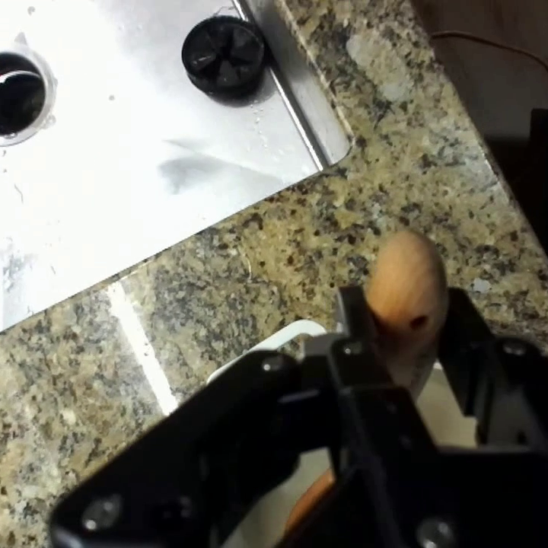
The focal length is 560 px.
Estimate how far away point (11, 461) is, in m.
0.411
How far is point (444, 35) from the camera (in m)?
1.325
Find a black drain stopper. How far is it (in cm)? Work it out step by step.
Location: (225, 50)
Opposite edges: (182, 57), (265, 57)
Size in pixels = 265 − 182 = 83 px
Physical size ≈ 8.4 cm
Depth = focal length × physical size / size in pixels = 560 × 8.4 / 83 = 56.7 cm
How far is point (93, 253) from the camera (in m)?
0.583
